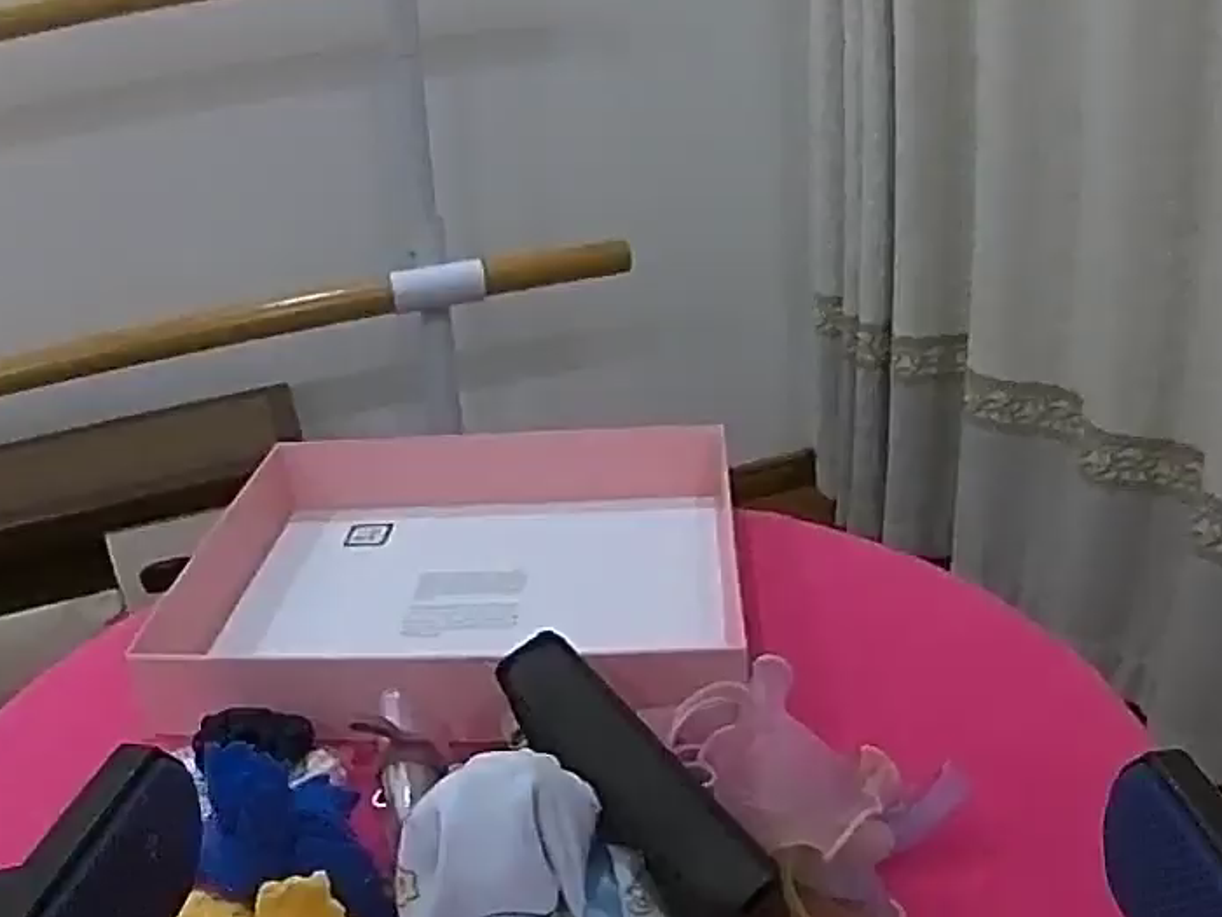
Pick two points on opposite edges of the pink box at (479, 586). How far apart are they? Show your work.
Real size ~ 32.7 cm
Edge pixels: (162, 599), (737, 577)
Apparent size = sqrt((737 - 162)**2 + (599 - 577)**2) = 575 px
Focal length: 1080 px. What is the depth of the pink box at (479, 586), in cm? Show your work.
Distance = focal length * real size / apparent size = 1080 * 32.7 / 575 = 61.4 cm
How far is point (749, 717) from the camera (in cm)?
38.5
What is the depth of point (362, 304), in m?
1.532
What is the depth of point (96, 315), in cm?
166.9
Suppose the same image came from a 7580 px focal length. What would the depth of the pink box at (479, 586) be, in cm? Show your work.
Distance = focal length * real size / apparent size = 7580 * 32.7 / 575 = 431.1 cm
